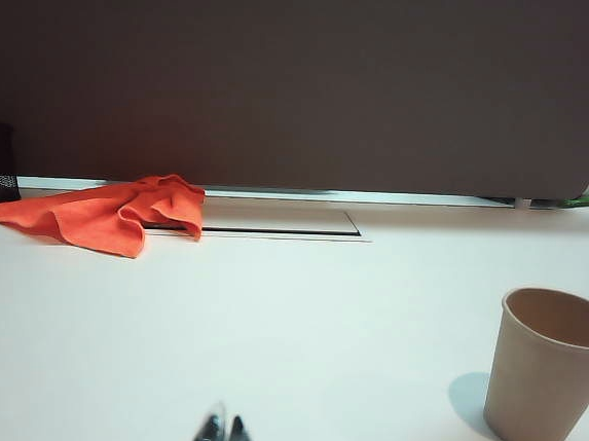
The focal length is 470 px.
Should the hand be moved left or right to match up with the cup?
Right.
If we only count the gripper's forward direction, how far is the cup from the fingertips?
6.0 in.
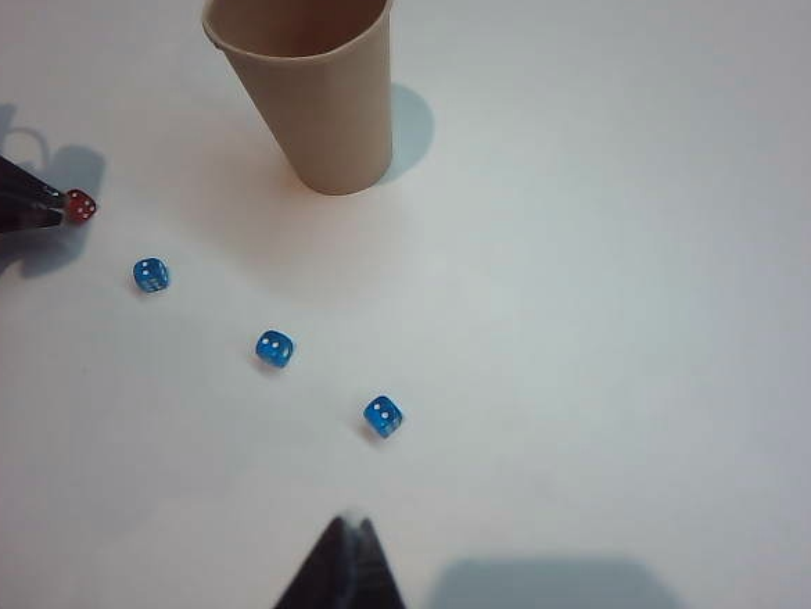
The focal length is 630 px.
Should the hand be moved left or right to match up with the paper cup?
Left.
If we only count the gripper's forward direction, how far is the red die from the fingertips?
8.7 in.
